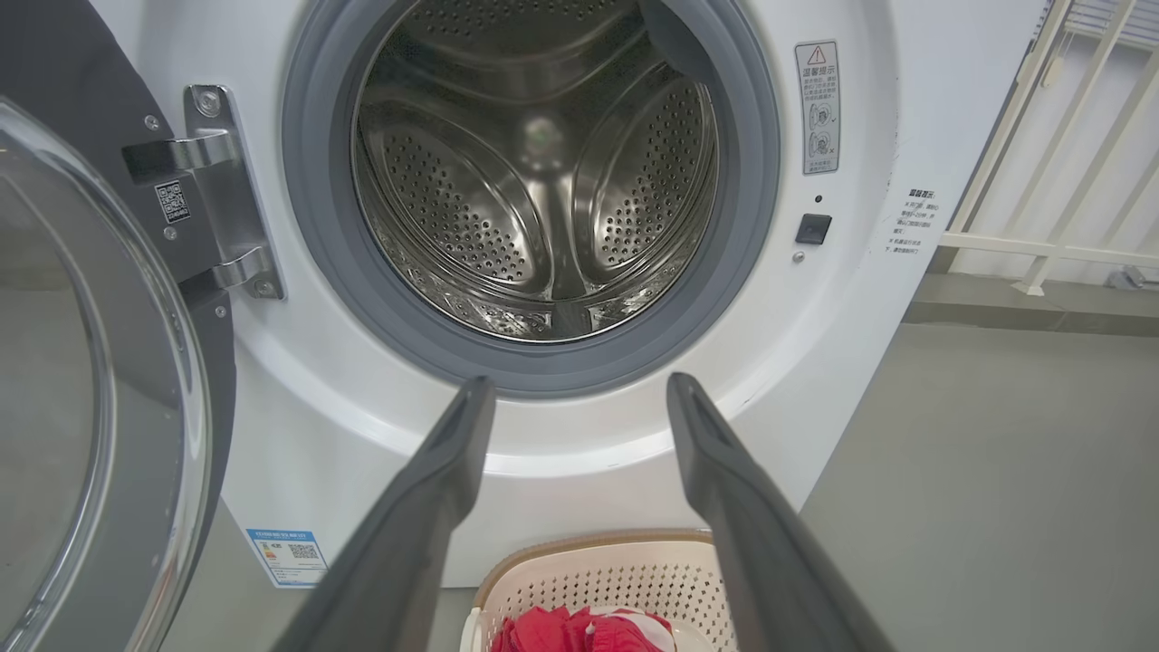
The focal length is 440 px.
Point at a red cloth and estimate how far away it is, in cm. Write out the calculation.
Location: (545, 630)
Endpoints: (502, 629), (638, 629)
Apparent span = 638 − 502 = 136 px
True span ≈ 13.3 cm
Depth = focal length × true span ÷ apparent span = 440 × 13.3 ÷ 136 = 43.0 cm
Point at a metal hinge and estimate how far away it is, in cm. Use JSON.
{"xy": [206, 155], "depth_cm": 25.4}
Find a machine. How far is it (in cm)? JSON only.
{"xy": [569, 197], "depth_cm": 61.7}
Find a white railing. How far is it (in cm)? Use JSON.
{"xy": [1060, 200], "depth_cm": 124.5}
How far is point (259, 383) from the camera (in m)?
0.345
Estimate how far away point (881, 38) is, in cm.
25.9
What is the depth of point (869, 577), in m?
0.570
